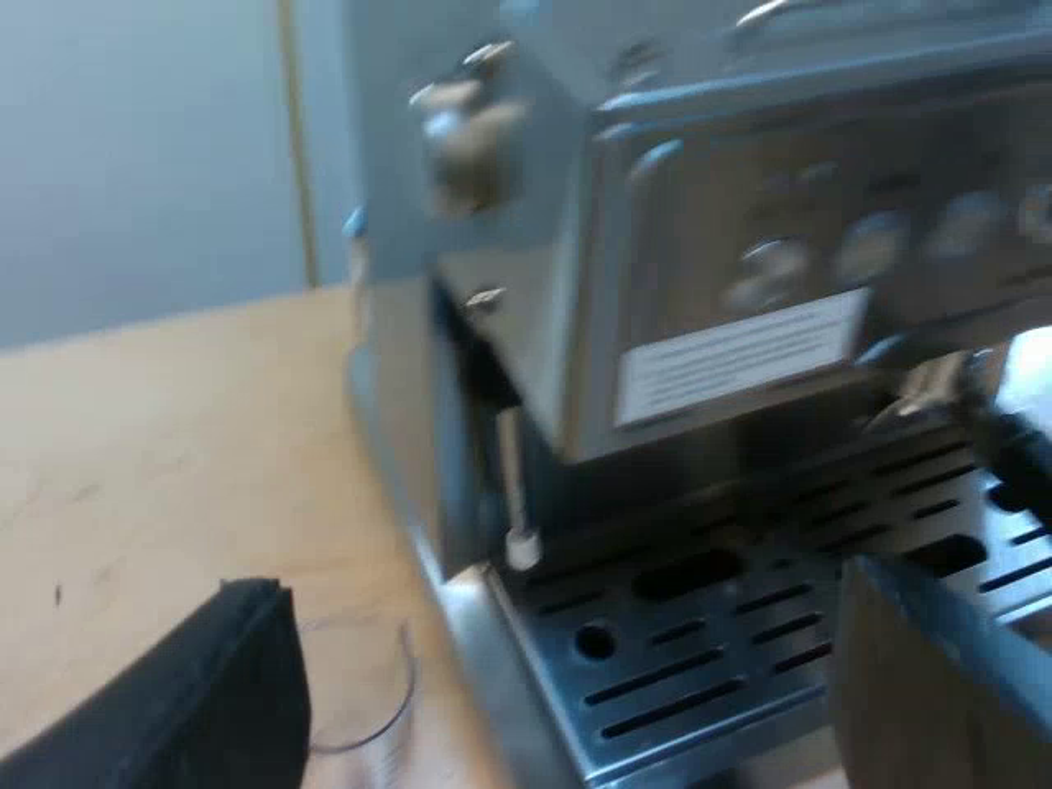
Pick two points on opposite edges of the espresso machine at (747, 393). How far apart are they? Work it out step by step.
Physical size ≈ 31.5 cm
Endpoints: (352, 393), (996, 393)
Apparent size = 996 − 352 = 644 px
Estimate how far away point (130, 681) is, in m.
0.09
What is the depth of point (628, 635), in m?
0.42
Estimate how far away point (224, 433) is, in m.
0.58
